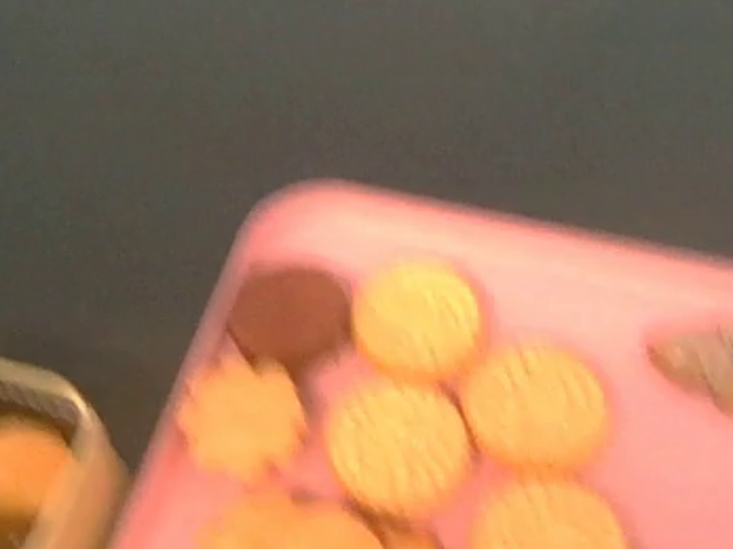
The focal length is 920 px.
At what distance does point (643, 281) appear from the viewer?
1.160 feet

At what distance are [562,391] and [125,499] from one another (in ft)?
0.497

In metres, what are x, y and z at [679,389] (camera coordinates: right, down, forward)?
(0.106, 0.039, 0.331)

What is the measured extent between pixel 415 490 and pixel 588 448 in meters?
0.058

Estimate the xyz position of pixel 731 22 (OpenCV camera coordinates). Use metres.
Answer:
(0.166, -0.116, 0.437)

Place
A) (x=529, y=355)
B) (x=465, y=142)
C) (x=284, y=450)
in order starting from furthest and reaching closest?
(x=465, y=142), (x=529, y=355), (x=284, y=450)

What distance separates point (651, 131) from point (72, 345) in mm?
255

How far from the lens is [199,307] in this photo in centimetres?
35.3

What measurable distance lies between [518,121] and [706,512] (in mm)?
177

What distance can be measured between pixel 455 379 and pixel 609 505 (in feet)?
0.211

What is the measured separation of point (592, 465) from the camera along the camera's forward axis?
31.6 centimetres

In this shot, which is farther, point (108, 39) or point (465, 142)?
point (108, 39)

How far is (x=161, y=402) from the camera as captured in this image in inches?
13.02

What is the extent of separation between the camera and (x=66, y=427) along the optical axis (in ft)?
0.918

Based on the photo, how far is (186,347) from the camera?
1.127ft

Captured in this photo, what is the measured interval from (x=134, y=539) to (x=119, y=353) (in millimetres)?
76

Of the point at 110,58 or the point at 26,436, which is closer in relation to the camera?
the point at 26,436

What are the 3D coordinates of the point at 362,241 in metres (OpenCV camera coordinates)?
(-0.003, -0.013, 0.364)

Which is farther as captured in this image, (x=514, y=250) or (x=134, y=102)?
(x=134, y=102)

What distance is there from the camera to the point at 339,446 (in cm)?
30.8

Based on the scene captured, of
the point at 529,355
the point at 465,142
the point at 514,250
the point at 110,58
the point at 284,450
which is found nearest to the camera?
the point at 284,450

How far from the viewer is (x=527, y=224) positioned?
14.70 inches

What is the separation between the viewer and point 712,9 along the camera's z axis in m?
0.442
